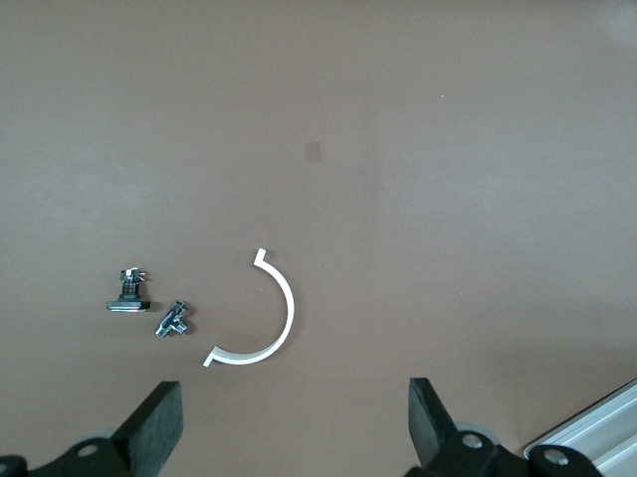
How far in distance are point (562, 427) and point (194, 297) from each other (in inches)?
23.60

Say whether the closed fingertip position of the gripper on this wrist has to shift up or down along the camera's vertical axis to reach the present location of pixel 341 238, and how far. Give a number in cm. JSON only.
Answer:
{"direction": "up", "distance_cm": 7.0}

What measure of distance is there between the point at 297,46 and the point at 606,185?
523 millimetres

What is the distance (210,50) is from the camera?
584 millimetres

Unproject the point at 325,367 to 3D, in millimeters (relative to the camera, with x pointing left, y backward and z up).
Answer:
(-7, -597, -193)

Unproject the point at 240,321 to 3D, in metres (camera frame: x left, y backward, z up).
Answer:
(0.125, -0.595, -0.121)

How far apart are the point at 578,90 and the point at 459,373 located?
47.4 centimetres

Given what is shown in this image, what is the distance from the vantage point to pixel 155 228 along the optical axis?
1.938ft

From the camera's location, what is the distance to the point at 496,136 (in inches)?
23.22

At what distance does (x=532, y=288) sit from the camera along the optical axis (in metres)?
0.596

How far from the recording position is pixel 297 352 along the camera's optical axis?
23.47 inches

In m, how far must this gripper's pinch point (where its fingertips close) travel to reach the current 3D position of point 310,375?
0.456

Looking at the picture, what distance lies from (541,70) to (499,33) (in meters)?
0.087

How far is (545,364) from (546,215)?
0.764 ft

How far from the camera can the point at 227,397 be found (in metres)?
0.597

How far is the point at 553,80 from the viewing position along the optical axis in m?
0.587

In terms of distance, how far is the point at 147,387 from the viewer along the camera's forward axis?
0.596m

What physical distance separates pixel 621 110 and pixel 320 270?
524mm

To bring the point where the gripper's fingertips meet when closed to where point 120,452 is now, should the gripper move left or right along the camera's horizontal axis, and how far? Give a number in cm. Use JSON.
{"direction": "left", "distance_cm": 4.7}

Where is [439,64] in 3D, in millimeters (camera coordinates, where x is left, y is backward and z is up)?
(-180, -586, 274)

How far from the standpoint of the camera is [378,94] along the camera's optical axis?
587 mm

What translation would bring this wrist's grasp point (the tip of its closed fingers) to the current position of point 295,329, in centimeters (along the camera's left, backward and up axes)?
(3.1, -43.1, -7.2)
